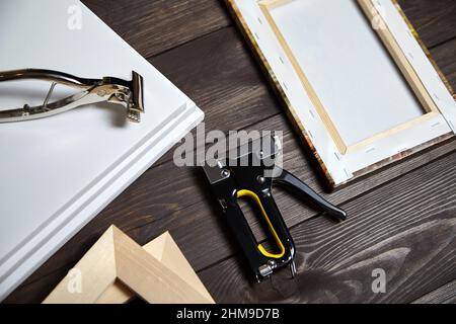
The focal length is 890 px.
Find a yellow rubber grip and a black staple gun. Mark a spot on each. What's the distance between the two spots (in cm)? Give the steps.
Yellow rubber grip: pixel (269, 225), depth ≈ 103.5 cm
Black staple gun: pixel (257, 187), depth ≈ 103.8 cm
Gap across the image ≈ 4.6 cm
Depth gap = 103.8 - 103.5 = 0.3 cm
Total distance = √(gap across the image² + depth gap²) = √(4.6² + 0.3²) = 4.6 cm
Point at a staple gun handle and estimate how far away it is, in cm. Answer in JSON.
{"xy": [308, 194], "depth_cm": 104.6}
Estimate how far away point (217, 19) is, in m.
1.127
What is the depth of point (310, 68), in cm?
110.6
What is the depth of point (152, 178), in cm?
105.7
